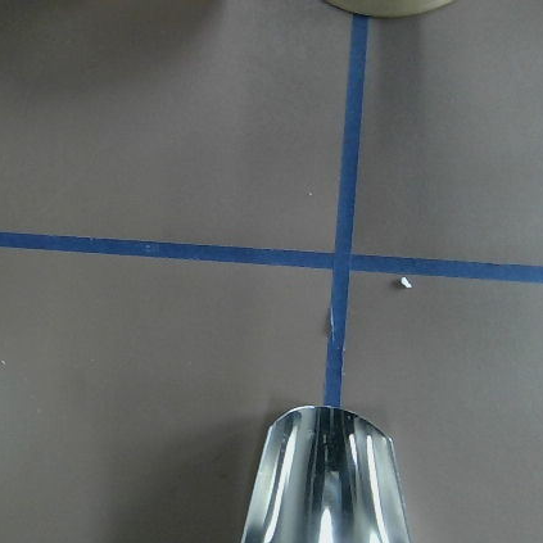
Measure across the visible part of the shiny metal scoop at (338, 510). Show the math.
True span ~ 8.8 cm
Edges: (248, 510), (403, 510)
Span in pixels = 403 - 248 = 155 px
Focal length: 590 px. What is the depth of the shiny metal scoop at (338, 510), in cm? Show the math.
Depth = focal length * true span / span in pixels = 590 * 8.8 / 155 = 33.5 cm
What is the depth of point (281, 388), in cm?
36.6
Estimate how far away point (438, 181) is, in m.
0.362
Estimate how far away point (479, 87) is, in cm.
36.2
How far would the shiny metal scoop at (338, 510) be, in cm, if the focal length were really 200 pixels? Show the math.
Depth = focal length * true span / span in pixels = 200 * 8.8 / 155 = 11.4 cm
